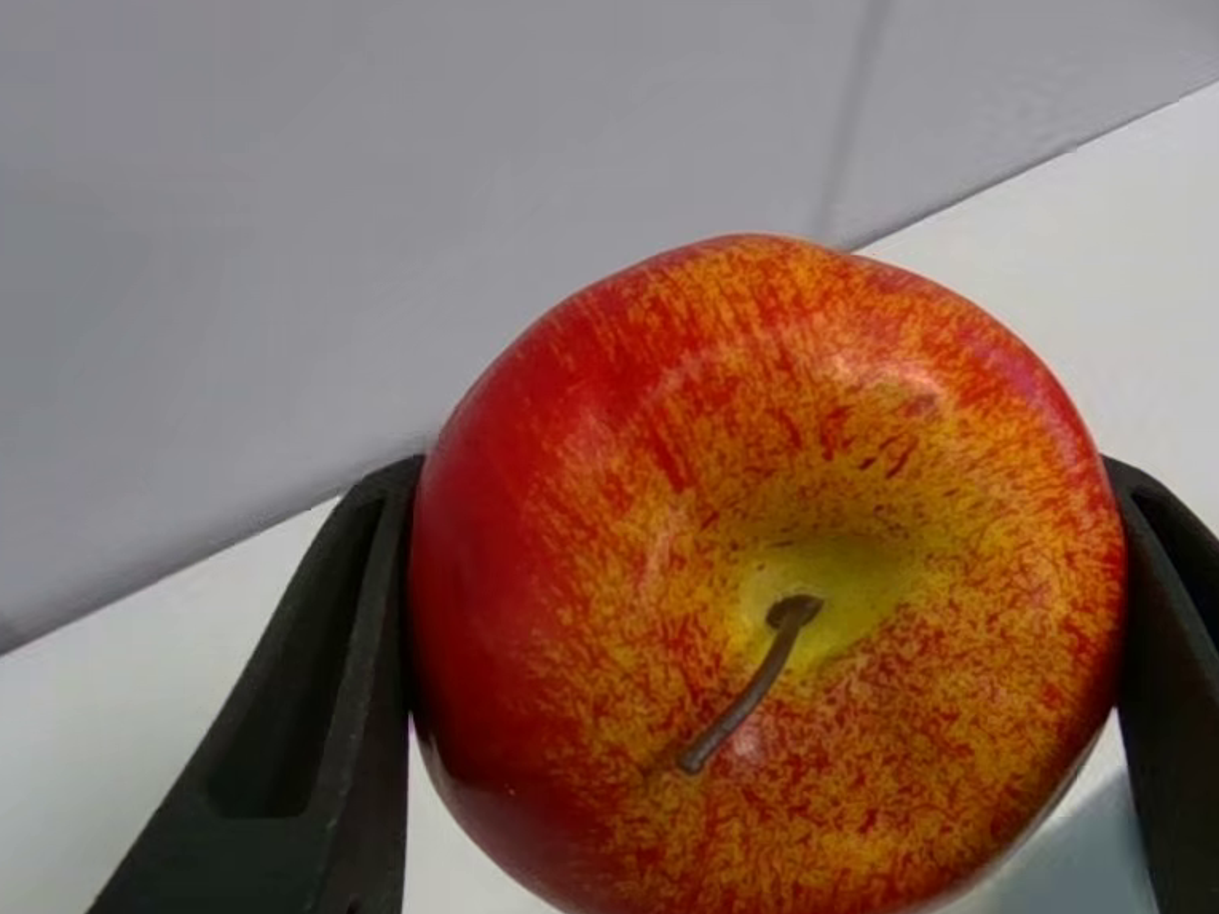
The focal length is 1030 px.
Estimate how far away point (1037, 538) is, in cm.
9.2
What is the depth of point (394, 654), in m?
0.094
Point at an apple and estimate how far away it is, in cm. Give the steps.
Pixel: (765, 560)
Edges: (409, 570), (1120, 630)
Apparent size = √((1120 − 409)² + (630 − 570)²) = 714 px
Real size ≈ 6.6 cm
Depth = focal length × real size ÷ apparent size = 1030 × 6.6 ÷ 714 = 9.5 cm
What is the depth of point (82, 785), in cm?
36.5
